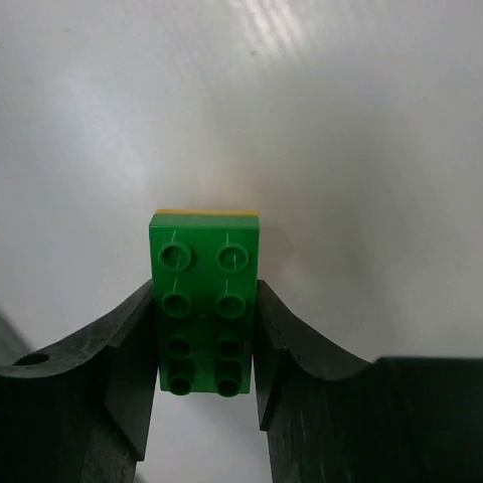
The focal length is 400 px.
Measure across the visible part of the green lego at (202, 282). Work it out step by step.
True size ≈ 5.9 cm
Opposite edges: (201, 391), (204, 211)
Size in pixels = √((204 − 201)² + (391 − 211)²) = 180 px
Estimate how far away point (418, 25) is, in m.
0.123
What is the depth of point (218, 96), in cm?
13.8
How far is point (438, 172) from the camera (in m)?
0.138
